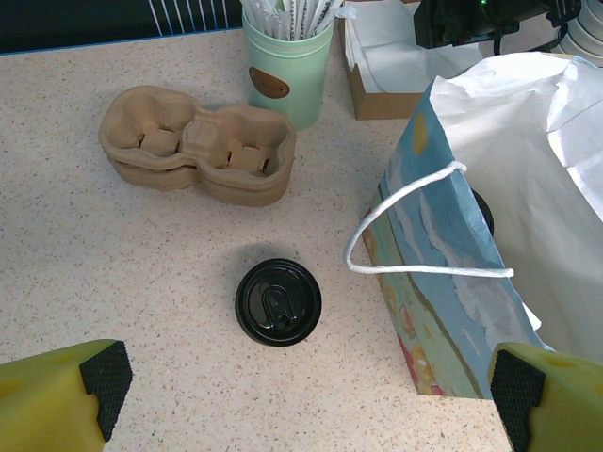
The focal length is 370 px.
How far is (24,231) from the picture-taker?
45.2 cm

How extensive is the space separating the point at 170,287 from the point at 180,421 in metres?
0.145

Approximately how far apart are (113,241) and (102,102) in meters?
0.225

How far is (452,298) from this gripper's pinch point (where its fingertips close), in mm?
199

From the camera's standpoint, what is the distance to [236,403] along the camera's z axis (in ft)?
1.284

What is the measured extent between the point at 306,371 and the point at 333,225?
18.1 cm

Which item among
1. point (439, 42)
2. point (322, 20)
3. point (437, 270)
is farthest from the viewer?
point (439, 42)

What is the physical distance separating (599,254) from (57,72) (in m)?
0.706

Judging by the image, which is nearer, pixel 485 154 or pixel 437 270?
pixel 437 270

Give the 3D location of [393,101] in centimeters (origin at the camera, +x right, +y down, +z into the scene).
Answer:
(12.9, -17.5, 51.4)

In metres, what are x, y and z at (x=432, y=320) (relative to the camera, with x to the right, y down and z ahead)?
(0.111, 0.081, 0.309)

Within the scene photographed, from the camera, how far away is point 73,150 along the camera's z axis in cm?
50.1

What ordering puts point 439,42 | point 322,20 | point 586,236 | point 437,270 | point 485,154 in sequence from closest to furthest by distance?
point 437,270
point 586,236
point 485,154
point 322,20
point 439,42

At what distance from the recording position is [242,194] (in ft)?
1.346

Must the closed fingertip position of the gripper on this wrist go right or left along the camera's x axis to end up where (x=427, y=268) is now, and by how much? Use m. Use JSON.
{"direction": "right", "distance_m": 0.066}

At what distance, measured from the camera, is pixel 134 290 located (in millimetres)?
432

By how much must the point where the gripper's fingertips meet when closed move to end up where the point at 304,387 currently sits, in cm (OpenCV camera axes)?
(0.2, 14.4, 30.8)

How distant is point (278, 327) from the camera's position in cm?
38.4

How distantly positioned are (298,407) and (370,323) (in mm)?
124

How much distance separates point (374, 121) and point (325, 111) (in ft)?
0.246

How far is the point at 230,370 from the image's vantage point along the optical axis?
1.326ft

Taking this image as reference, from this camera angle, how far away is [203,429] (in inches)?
14.96

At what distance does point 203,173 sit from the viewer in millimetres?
399

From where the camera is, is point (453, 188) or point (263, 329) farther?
point (263, 329)

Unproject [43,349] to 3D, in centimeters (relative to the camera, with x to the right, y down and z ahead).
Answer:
(-28.5, 13.8, 40.1)

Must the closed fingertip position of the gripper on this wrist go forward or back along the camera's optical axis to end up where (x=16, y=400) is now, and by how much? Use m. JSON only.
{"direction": "back", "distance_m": 0.030}

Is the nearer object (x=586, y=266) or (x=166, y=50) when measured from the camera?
(x=586, y=266)
